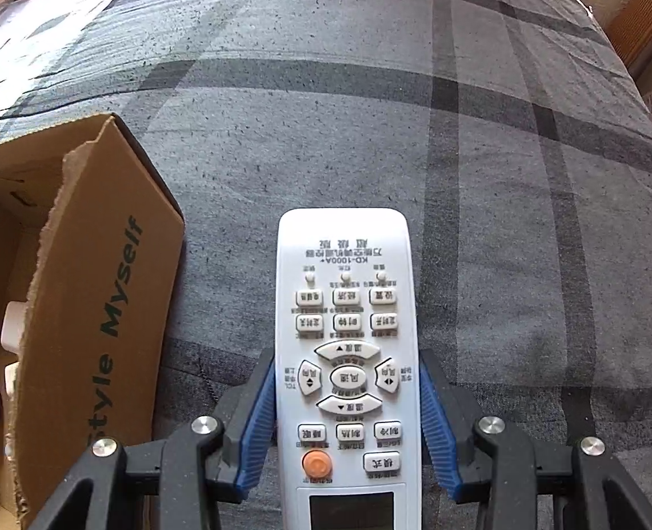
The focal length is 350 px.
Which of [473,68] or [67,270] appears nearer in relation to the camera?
[67,270]

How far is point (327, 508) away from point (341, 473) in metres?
0.01

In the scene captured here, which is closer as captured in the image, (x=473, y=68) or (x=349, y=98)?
(x=349, y=98)

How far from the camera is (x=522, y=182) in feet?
0.88

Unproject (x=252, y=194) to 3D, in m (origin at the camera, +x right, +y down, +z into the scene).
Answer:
(-0.057, -0.054, 0.265)

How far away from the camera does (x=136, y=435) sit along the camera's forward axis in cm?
16.9

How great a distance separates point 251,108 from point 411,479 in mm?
316

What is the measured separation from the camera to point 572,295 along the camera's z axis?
223mm

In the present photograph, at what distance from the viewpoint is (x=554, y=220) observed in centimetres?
25.1

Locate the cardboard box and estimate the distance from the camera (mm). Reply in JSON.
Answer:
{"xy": [93, 328], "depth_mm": 141}

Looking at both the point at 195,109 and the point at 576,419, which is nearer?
the point at 576,419

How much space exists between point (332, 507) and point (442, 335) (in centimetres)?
15.2

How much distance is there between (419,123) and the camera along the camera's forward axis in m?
0.29

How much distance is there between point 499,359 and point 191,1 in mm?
627

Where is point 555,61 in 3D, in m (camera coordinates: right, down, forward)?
(0.316, -0.288, 0.355)

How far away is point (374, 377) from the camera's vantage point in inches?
3.86

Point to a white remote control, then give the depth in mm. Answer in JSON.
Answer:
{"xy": [348, 385], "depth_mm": 96}

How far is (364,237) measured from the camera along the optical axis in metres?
0.11

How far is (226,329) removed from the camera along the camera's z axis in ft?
0.73
